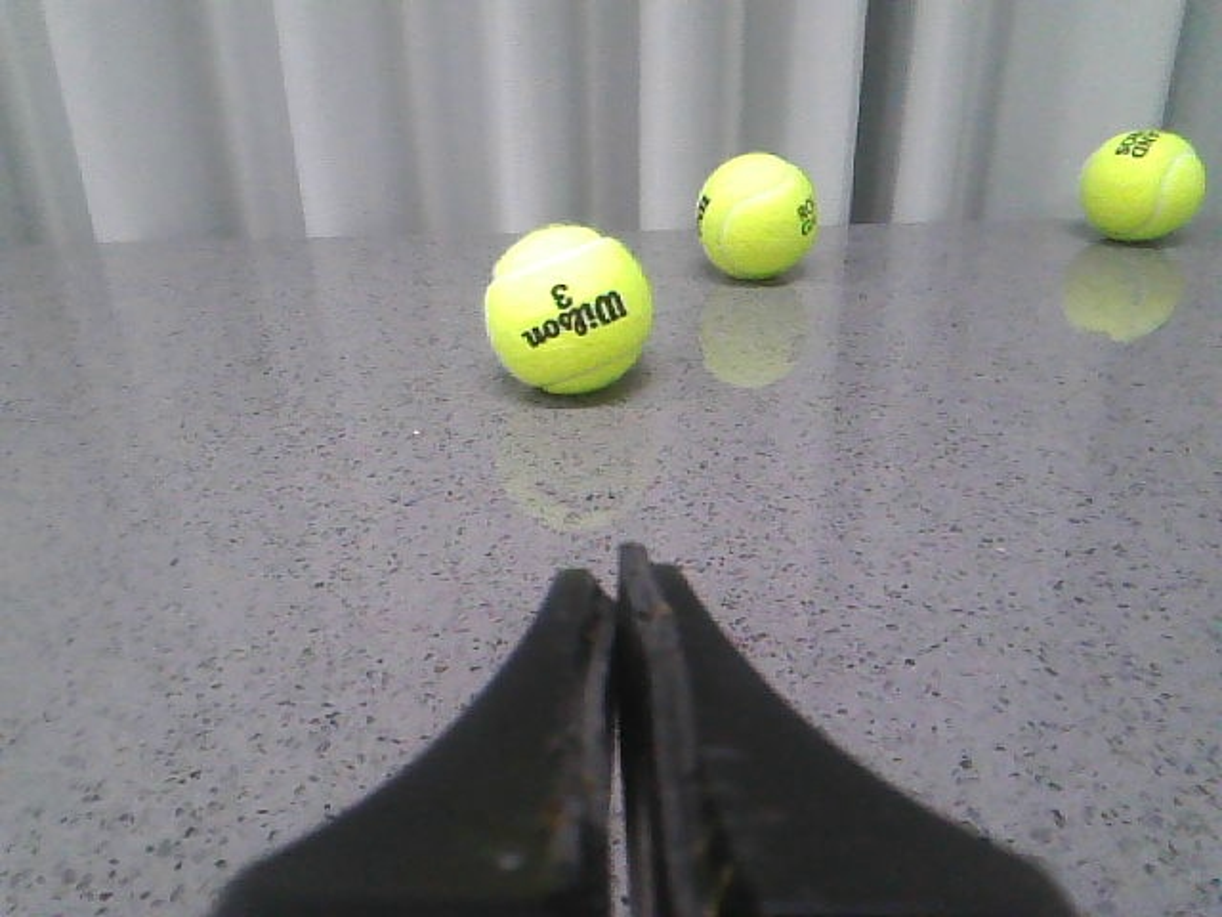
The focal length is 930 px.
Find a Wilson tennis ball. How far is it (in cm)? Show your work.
Pixel: (568, 310)
Endpoints: (484, 310), (652, 310)
Size in the image = 652 - 484 = 168 px
Physical size ≈ 6.7 cm
Distance from the camera = focal length × physical size / size in the image = 930 × 6.7 / 168 = 37.1 cm
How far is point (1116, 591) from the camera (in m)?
0.259
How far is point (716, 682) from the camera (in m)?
0.089
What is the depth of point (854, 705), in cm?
22.1
